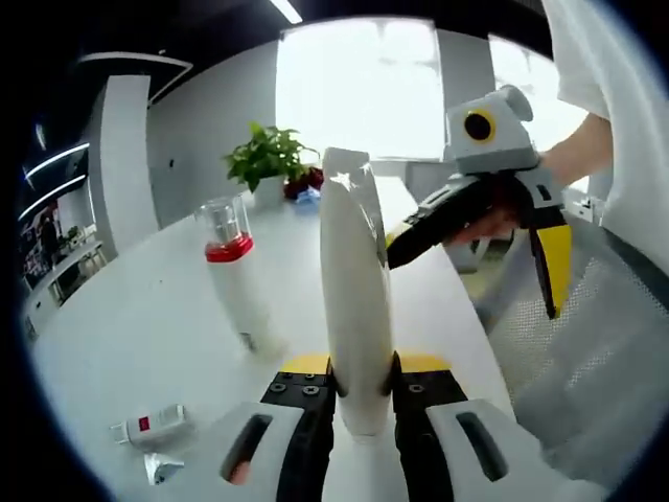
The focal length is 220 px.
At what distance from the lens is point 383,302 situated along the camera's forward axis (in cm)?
8.1

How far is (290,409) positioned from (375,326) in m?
0.045

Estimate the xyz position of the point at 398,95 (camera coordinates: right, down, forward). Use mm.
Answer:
(416, -1590, 1719)

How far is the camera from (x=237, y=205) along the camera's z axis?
6.25 inches

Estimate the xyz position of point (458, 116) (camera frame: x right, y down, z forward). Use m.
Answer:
(0.083, -0.115, 0.139)

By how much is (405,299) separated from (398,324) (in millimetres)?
51

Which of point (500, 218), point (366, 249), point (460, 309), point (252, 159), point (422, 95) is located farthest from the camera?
point (422, 95)

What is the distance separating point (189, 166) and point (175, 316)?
9.314 feet

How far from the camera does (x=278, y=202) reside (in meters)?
0.895

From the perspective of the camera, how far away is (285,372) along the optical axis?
8.6 centimetres

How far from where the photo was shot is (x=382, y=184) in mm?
1244

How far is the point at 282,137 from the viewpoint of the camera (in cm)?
78.1

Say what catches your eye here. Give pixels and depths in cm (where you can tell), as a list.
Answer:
- red label (145, 425)
- white squeeze tube (355, 304): 7.8 cm
- white spray bottle (232, 274): 15.3 cm
- white table (136, 335)
- potted plant (270, 157): 71.2 cm

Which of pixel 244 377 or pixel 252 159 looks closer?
pixel 244 377

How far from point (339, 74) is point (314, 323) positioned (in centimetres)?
238.4

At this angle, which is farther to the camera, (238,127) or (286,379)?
(238,127)

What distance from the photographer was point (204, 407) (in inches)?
5.45

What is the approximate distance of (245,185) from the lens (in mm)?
2216
